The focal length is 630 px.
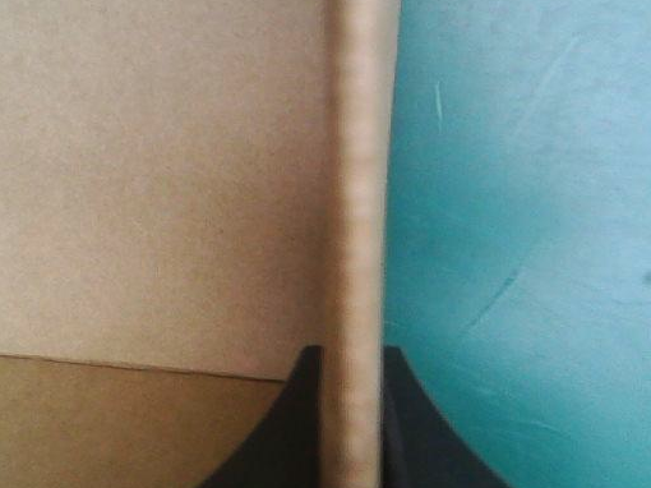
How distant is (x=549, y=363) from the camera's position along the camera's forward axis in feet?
0.608

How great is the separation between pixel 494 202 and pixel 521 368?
0.169 feet

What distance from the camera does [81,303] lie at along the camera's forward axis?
7.71 inches

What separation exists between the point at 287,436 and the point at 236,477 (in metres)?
0.011

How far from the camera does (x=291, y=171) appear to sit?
0.174 m

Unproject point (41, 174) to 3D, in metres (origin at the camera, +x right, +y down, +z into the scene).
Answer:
(-0.081, -0.020, 0.184)

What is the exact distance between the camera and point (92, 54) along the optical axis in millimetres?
172

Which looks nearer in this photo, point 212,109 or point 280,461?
point 280,461

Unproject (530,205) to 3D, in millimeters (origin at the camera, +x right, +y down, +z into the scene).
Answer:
(56, -11, 172)

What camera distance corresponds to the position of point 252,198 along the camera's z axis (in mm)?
179

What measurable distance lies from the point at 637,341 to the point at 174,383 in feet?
0.450

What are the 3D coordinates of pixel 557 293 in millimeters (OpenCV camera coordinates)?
(66, 14, 179)

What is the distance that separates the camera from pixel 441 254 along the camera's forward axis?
0.181 m

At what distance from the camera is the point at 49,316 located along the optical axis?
0.199 meters

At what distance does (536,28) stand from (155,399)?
0.491ft

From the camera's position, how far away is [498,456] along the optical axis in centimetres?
19.6

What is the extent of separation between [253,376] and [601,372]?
0.103 m

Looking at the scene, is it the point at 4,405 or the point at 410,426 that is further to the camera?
the point at 4,405

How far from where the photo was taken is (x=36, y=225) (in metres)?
0.189

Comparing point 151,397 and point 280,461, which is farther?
point 151,397
